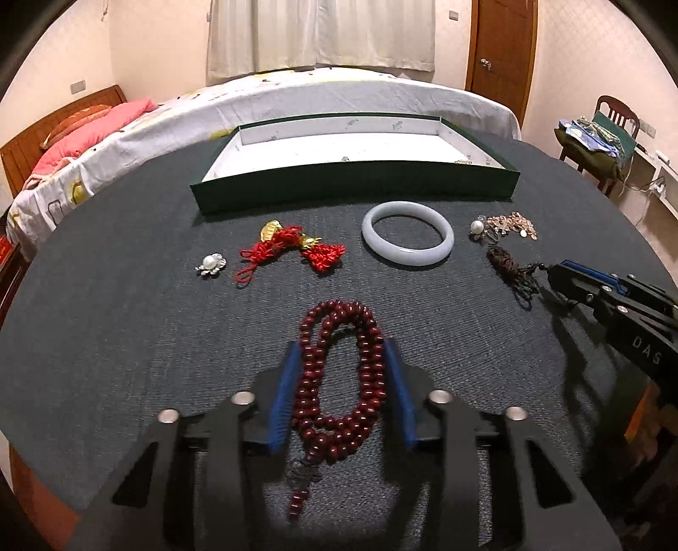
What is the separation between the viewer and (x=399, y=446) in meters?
0.097

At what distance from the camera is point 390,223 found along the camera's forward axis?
19.9 centimetres

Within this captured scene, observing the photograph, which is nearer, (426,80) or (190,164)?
(190,164)

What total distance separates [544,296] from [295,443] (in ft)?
0.615

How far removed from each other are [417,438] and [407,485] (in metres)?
0.050

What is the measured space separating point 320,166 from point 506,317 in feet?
0.578

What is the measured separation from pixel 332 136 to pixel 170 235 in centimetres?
26.9

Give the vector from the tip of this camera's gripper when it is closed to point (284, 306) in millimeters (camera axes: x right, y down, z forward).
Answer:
(-33, -21, 17)

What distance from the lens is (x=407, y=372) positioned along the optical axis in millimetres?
90

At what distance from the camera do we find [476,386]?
0.369 feet

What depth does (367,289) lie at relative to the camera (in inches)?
6.13

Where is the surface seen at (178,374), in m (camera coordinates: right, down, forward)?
(-0.091, 0.051, 0.117)

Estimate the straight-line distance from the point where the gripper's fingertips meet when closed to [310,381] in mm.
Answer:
25

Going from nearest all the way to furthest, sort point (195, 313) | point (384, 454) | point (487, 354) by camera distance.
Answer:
point (384, 454) < point (487, 354) < point (195, 313)

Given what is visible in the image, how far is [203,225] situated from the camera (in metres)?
0.207

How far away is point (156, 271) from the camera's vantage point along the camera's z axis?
0.557 ft

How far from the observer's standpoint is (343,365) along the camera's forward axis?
123mm

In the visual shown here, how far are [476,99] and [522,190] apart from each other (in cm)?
48.2

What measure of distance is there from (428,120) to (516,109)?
2.501 m

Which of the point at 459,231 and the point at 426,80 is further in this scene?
the point at 426,80

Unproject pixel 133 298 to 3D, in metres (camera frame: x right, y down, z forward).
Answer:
(-0.161, 0.011, 0.152)

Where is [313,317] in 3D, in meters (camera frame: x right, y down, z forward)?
(-0.015, 0.018, 0.136)

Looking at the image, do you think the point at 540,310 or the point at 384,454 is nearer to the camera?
the point at 384,454

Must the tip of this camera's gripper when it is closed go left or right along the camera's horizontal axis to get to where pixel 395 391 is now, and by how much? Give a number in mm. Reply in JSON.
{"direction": "right", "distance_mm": 19}

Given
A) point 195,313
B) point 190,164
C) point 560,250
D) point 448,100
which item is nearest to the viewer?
point 195,313

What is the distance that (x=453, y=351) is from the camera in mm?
127

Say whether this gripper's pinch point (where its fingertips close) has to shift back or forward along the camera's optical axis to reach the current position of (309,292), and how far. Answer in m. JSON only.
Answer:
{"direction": "forward", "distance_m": 0.024}
